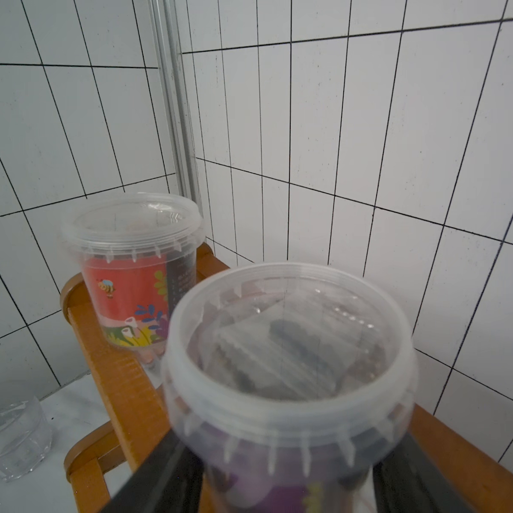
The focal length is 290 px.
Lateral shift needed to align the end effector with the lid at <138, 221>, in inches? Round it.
left: 3in
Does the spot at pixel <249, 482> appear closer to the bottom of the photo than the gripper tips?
yes
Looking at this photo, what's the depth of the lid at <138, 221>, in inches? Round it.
6in
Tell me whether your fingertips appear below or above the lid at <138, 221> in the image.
below
